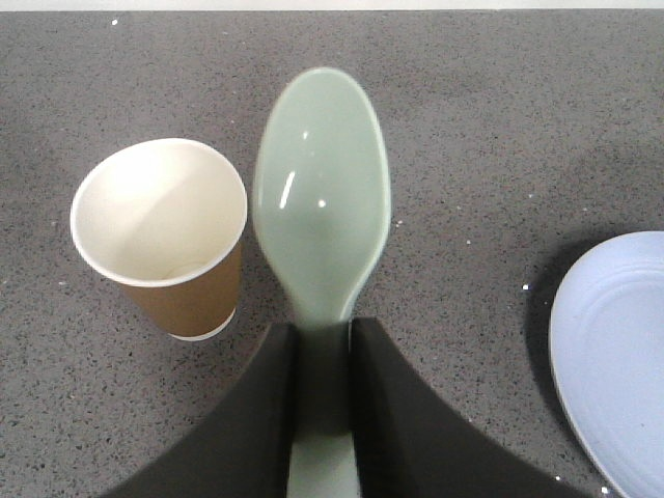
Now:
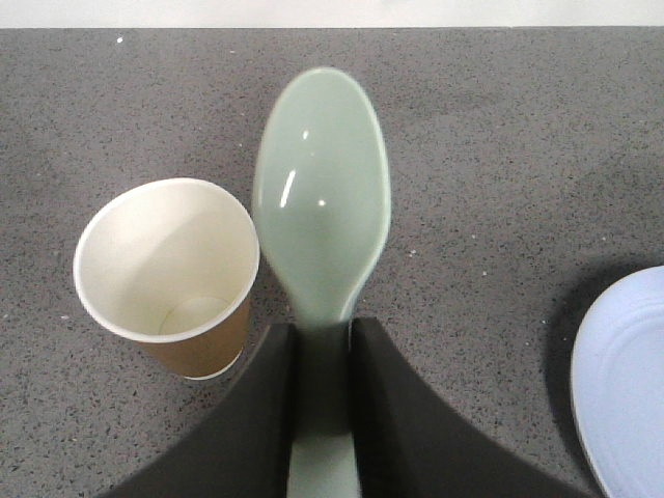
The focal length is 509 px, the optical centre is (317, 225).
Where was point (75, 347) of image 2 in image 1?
[72, 310]
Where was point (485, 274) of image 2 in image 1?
[469, 243]
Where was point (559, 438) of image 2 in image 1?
[539, 394]
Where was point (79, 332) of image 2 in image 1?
[76, 297]
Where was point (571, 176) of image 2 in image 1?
[553, 151]
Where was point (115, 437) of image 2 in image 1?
[112, 394]
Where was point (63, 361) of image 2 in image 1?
[61, 324]
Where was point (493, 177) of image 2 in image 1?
[478, 152]
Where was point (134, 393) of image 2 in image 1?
[130, 354]
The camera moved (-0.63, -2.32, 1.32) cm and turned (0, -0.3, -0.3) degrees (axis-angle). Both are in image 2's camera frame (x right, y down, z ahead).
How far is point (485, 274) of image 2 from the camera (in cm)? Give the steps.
Match in image 1: (469, 243)
Lens distortion: small
With the camera's turn undone = (469, 243) rotated by (0, 0.3, 0.3) degrees = (472, 244)
Disparity in y = 244 - 274 = -30 px
Pixels from centre = 244 - 225 = 19 px
Depth = (focal length * move down - pixels from centre * move ahead) / disparity = (509 * (-2.32) - 19 * 1.32) / (-30) = (-1180.88 - 25.08) / (-30) = -1205.96 / (-30) = 40.2 cm
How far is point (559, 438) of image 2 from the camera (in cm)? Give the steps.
Match in image 1: (539, 394)
Lens distortion: small
With the camera's turn undone = (539, 394) rotated by (0, 0.3, 0.3) degrees = (541, 396)
Disparity in y = 396 - 438 = -42 px
Pixels from centre = 396 - 225 = 171 px
Depth = (focal length * move down - pixels from centre * move ahead) / disparity = (509 * (-2.32) - 171 * 1.32) / (-42) = (-1180.88 - 225.72) / (-42) = -1406.6 / (-42) = 33.5 cm
